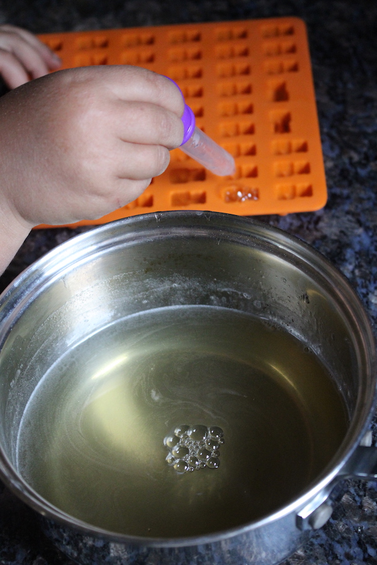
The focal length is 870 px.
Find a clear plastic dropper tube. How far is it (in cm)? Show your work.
Location: (204, 146)
Endpoints: (168, 77), (225, 175)
Size in the image = sqrt((225 - 168)^2 + (175 - 77)^2) = 113 px
Physical size ≈ 5.7 cm
Depth = focal length * physical size / size in the image = 870 * 5.7 / 113 = 43.9 cm
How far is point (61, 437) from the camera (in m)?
0.40
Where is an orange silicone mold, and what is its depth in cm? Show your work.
Location: (228, 108)
Endpoints: (42, 35), (326, 193)
Size in the image = sqrt((326 - 42)^2 + (193 - 35)^2) = 325 px
Physical size ≈ 18.8 cm
Depth = focal length * physical size / size in the image = 870 * 18.8 / 325 = 50.3 cm
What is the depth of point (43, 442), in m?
0.40
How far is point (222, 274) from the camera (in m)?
0.43
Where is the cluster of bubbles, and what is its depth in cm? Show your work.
Location: (194, 447)
Endpoints: (167, 454), (224, 440)
Size in the image = sqrt((224 - 167)^2 + (454 - 440)^2) = 59 px
Physical size ≈ 2.6 cm
Depth = focal length * physical size / size in the image = 870 * 2.6 / 59 = 38.3 cm
